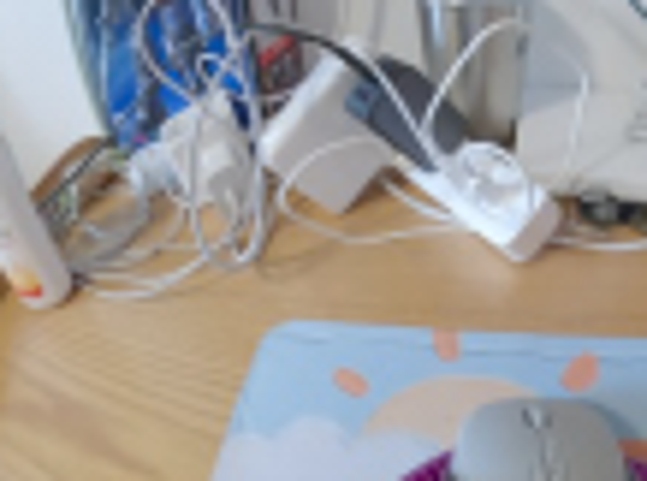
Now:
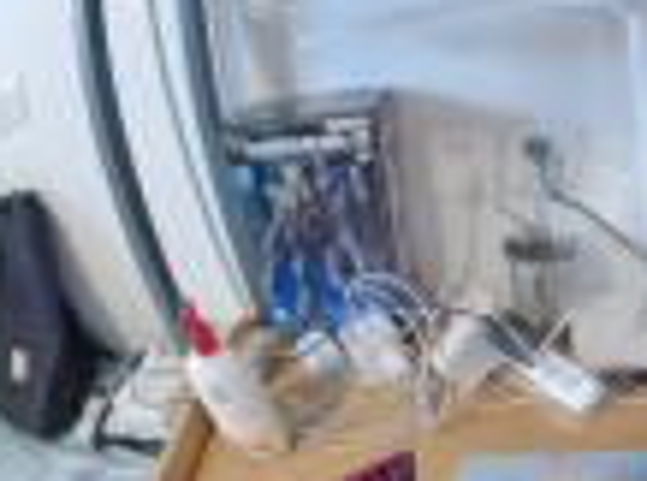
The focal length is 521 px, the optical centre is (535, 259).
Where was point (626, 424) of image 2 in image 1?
[599, 288]
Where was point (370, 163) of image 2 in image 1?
out of view
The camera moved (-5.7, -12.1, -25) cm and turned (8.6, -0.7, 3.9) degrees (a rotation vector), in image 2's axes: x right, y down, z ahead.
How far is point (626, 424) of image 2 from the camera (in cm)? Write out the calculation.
Match in image 1: (599, 288)
Lens distortion: too large to triangulate
Depth by eye ≈ 53.5 cm
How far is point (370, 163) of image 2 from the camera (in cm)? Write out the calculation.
Match in image 1: out of view, so can't triangulate
Depth by eye ≈ 50.7 cm
